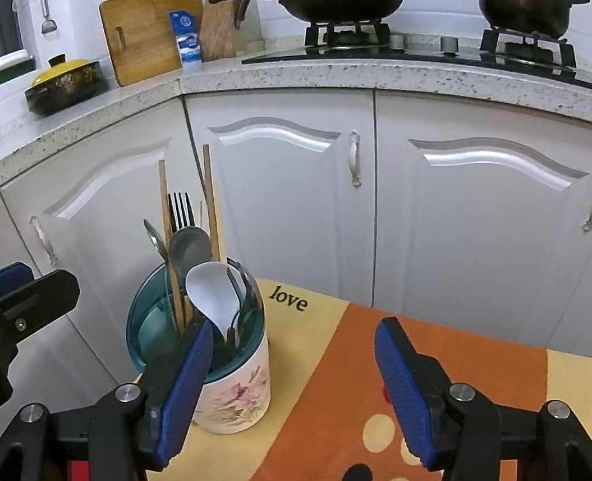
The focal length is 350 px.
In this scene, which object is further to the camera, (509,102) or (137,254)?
(137,254)

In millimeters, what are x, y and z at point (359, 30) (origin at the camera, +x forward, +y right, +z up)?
(763, 167, 538)

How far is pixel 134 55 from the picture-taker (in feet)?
2.770

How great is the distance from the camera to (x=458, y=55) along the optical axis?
1.770 feet

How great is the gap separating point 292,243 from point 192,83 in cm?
44.2

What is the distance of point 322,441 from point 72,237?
57.2 centimetres

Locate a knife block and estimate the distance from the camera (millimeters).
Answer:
[221, 24], 925 millimeters

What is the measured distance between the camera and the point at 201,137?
2.586ft

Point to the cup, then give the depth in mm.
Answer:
(235,394), 257 mm

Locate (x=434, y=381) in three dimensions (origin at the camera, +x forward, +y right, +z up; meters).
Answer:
(0.086, 0.039, -0.040)

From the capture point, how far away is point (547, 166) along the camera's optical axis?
448 mm

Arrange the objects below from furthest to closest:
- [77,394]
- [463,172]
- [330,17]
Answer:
[330,17], [77,394], [463,172]

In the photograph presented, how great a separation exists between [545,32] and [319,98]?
0.525m

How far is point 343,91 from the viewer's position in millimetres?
559

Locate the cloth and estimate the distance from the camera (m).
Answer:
(342, 400), 0.325 m

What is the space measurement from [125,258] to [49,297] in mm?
647

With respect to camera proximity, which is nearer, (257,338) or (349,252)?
(257,338)

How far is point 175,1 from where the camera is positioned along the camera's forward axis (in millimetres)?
895

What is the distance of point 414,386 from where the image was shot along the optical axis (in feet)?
0.278

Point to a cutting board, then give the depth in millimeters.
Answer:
(148,32), 854 millimeters

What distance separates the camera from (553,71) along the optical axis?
0.462 meters

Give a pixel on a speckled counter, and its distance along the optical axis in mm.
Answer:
(342, 77), 526 mm
